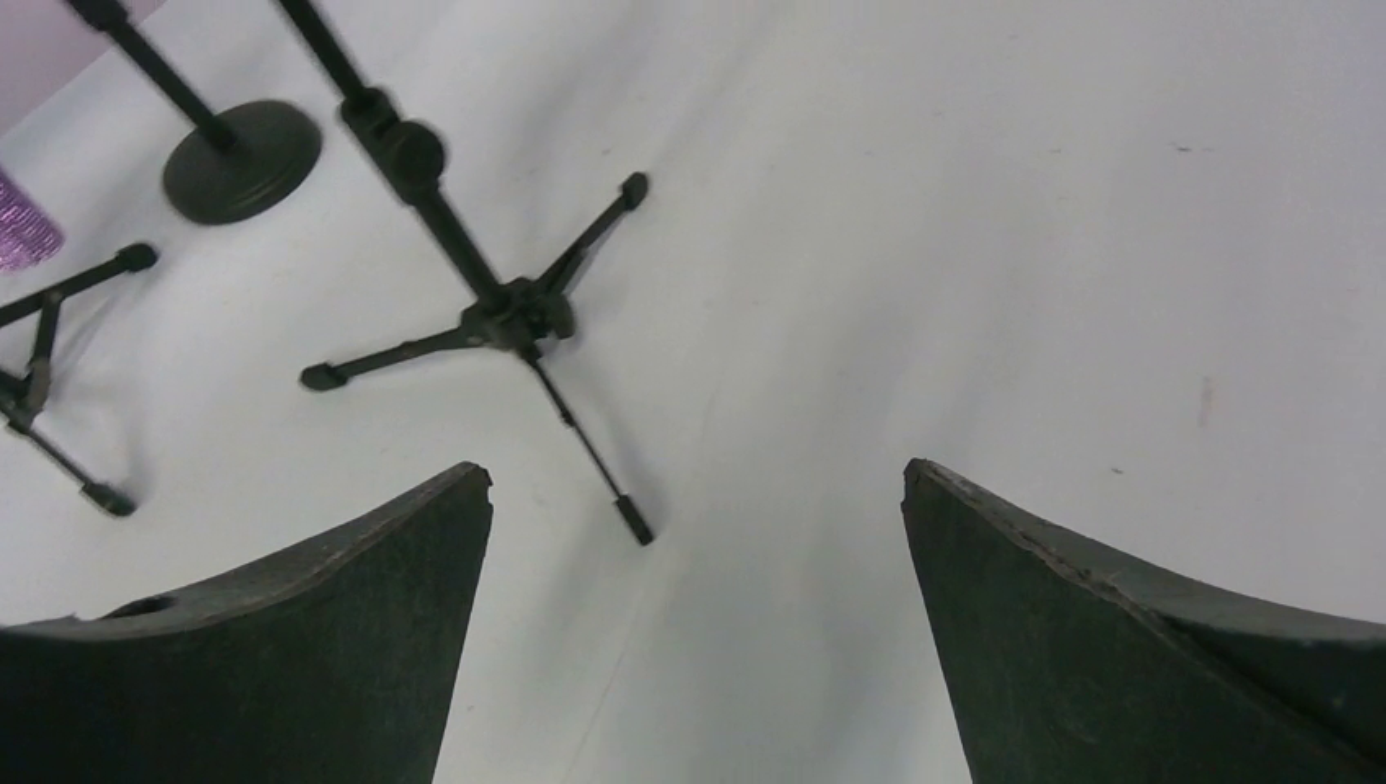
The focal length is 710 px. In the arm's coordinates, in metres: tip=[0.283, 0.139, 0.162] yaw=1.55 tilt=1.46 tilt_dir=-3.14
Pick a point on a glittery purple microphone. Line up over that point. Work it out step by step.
Glittery purple microphone: pixel (41, 245)
Going straight down, the gripper lands at: (769, 643)
Gap right in the image ≈ -0.358 m
Gap up in the image ≈ 0.194 m
Image right, in the arm's axes = (cos(yaw), sin(yaw)) = (cos(1.55), sin(1.55)) = (0.021, 1.000)
Image up, in the arm's axes = (-sin(yaw), cos(yaw)) = (-1.000, 0.021)
Move = gap right · image right + gap up · image up = -0.358 · (0.021, 1.000) + 0.194 · (-1.000, 0.021) = (-0.202, -0.354) m
Goal = tip + move = (0.283, 0.139) + (-0.202, -0.354) = (0.081, -0.215) m
Distance to move = √((-0.202)² + (-0.354)²) = 0.408 m
Already lined up (within 0.02 m)? 0.408 ≥ 0.02, so no
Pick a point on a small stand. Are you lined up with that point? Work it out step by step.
Small stand: pixel (26, 387)
Going straight down, the gripper lands at: (769, 643)
Gap right in the image ≈ -0.400 m
Gap up in the image ≈ 0.146 m
Image right, in the arm's axes = (cos(yaw), sin(yaw)) = (cos(1.55), sin(1.55)) = (0.021, 1.000)
Image up, in the arm's axes = (-sin(yaw), cos(yaw)) = (-1.000, 0.021)
Move = gap right · image right + gap up · image up = -0.400 · (0.021, 1.000) + 0.146 · (-1.000, 0.021) = (-0.154, -0.397) m
Goal = tip + move = (0.283, 0.139) + (-0.154, -0.397) = (0.129, -0.258) m
Distance to move = √((-0.154)² + (-0.397)²) = 0.426 m
Lined up (within 0.02 m)? 0.426 ≥ 0.02, so no
